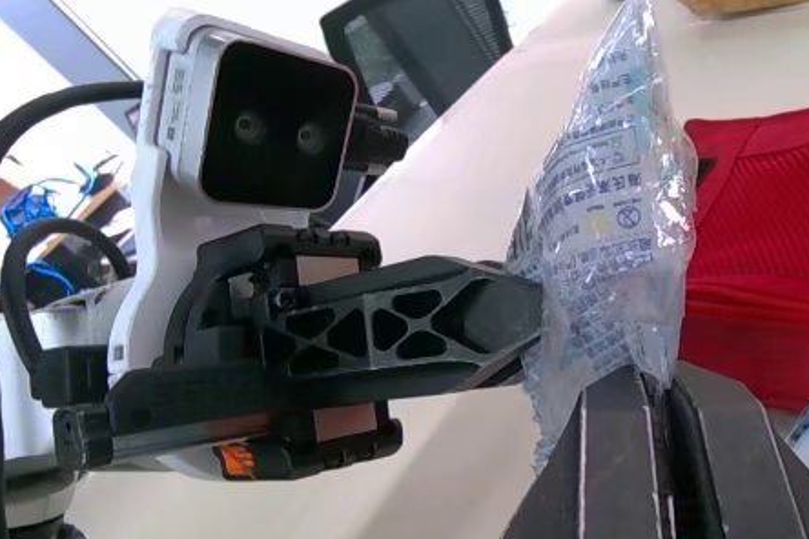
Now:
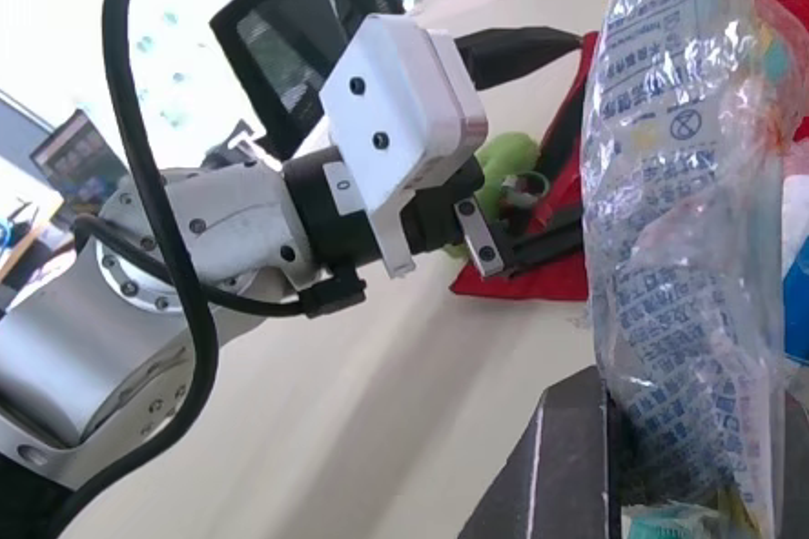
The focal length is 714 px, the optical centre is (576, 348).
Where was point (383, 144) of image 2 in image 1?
hidden
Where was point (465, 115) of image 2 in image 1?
hidden
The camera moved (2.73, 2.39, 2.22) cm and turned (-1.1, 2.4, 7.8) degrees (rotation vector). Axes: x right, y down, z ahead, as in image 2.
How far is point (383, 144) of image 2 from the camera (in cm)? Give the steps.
Same point in image 1: hidden, so can't triangulate
Depth by eye ≈ 23.4 cm
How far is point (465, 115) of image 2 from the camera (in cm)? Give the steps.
Same point in image 1: hidden, so can't triangulate
Depth by eye ≈ 22.7 cm
